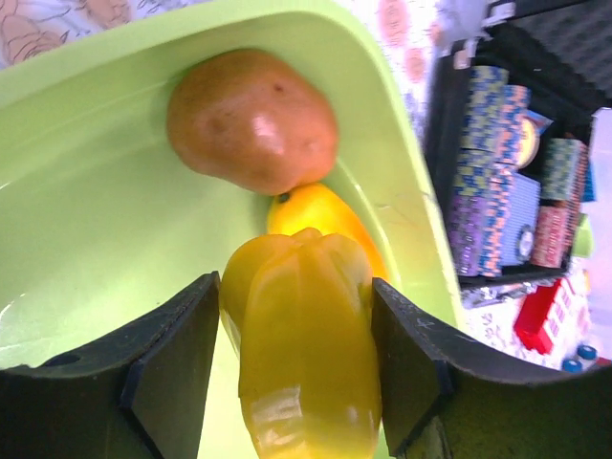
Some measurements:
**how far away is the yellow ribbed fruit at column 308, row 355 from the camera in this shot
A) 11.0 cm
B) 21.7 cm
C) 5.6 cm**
A

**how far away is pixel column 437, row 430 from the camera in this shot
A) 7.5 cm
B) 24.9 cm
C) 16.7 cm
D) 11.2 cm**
A

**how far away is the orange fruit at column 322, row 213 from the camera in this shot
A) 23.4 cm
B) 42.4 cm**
A

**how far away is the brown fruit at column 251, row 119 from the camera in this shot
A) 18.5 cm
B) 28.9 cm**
A

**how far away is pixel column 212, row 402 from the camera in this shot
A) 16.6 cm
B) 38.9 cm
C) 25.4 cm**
C

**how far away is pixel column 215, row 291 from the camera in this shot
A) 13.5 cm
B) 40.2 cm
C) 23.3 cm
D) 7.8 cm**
A

